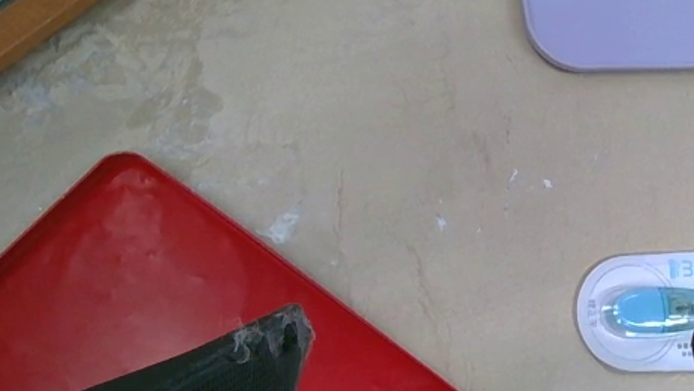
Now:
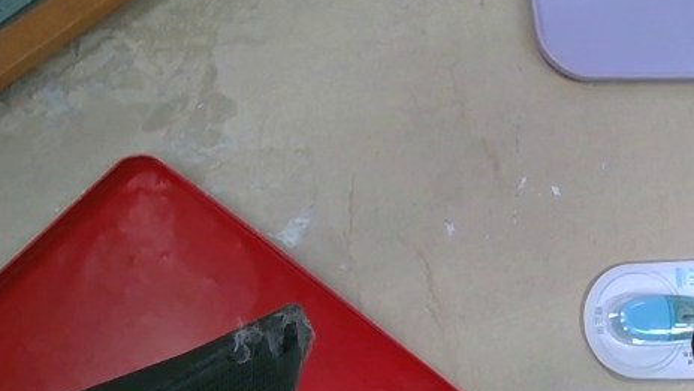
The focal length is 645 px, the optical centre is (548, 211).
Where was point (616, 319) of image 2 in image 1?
[610, 312]
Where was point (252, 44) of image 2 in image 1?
[237, 37]
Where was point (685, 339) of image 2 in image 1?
[679, 332]
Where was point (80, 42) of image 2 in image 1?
[60, 37]
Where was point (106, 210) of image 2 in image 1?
[91, 208]
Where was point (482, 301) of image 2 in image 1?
[474, 296]
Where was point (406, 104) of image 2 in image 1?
[394, 97]
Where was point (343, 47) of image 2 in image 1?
[330, 39]
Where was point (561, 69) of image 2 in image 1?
[552, 60]
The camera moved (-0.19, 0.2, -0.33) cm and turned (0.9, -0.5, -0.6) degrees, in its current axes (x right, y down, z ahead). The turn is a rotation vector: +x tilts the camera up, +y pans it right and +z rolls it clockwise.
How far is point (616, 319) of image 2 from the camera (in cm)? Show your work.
Same point in image 1: (610, 312)
Lens distortion: small
Corrected for the turn = (610, 312) rotated by (-0.9, 0.5, 0.6) degrees = (615, 323)
Shift in y = 323 - 319 = 4 px, too small to triangulate
Estimated depth: about 39.1 cm
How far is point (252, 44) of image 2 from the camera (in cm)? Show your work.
Same point in image 1: (237, 37)
Lens distortion: small
Corrected for the turn = (237, 37) rotated by (-0.9, 0.5, 0.6) degrees = (247, 45)
Shift in x = 247 - 252 = -5 px, too small to triangulate
Estimated depth: about 37.8 cm
